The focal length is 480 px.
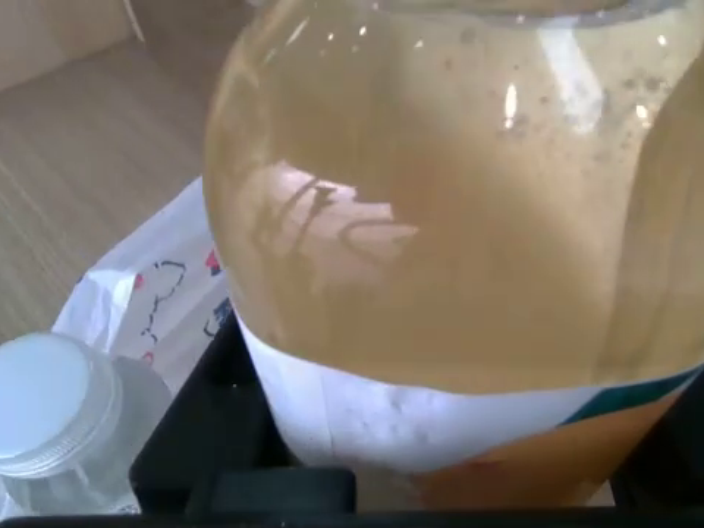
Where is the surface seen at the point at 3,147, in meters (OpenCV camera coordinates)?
(-0.309, -0.104, 0.447)

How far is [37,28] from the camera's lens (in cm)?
49.2

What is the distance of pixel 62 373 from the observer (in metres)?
0.145

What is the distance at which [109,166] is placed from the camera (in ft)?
1.395

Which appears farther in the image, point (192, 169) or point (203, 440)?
point (192, 169)

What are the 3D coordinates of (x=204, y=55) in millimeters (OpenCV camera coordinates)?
(-153, -220, 512)

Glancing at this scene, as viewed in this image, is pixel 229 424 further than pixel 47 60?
No

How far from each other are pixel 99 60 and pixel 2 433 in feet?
1.610

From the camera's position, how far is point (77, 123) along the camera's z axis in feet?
1.510

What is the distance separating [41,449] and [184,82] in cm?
42.6

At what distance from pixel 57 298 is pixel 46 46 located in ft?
0.997

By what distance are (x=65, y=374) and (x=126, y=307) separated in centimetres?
8.9

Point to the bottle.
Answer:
(493, 219)

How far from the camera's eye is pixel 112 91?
485 millimetres

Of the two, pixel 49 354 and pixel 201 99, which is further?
pixel 201 99

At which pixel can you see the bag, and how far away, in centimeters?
[140,294], 23.6 centimeters

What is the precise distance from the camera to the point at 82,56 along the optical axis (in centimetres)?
52.4

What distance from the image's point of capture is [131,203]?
1.313ft

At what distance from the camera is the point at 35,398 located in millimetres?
140
